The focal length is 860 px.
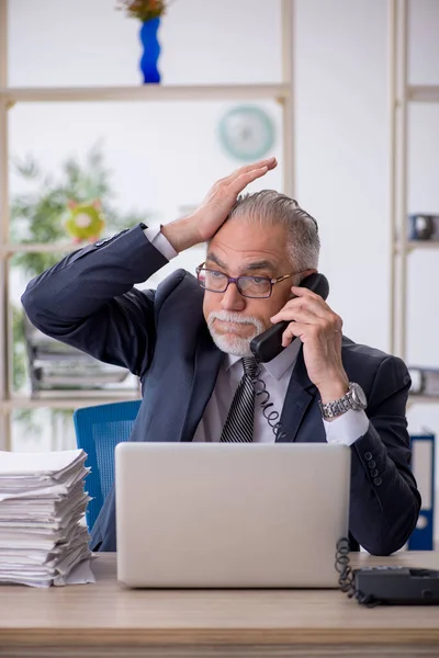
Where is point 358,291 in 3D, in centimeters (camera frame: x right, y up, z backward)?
(75, 20, -466)

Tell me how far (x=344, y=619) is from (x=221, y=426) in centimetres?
79

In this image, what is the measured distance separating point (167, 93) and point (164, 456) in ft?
7.11

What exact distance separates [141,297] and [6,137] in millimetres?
1375

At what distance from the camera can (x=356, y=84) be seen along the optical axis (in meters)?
4.61

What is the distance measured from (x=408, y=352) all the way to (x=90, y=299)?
2.99m

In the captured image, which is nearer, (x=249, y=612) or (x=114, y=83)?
(x=249, y=612)

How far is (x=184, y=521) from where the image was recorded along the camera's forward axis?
1244 mm

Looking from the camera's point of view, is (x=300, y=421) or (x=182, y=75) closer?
(x=300, y=421)

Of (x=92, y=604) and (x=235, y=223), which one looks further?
(x=235, y=223)

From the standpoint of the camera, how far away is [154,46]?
10.3 ft

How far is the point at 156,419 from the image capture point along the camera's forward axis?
6.20ft

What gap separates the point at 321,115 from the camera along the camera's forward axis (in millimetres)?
4625

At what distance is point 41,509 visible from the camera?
1325 millimetres

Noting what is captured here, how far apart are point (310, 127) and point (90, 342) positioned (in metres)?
2.92

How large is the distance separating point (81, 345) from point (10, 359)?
128 cm

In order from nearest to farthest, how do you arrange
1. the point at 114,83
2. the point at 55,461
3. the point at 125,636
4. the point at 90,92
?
the point at 125,636 < the point at 55,461 < the point at 90,92 < the point at 114,83

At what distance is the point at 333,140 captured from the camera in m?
4.63

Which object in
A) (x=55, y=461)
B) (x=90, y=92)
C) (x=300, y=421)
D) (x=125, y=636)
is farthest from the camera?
(x=90, y=92)

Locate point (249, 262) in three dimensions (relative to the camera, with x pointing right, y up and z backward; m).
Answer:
(0.07, 0.14, -1.88)

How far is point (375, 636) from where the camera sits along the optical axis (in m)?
1.11

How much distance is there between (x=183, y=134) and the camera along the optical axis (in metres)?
4.67

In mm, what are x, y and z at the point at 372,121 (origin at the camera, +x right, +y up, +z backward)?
(817, 1110, -4605)
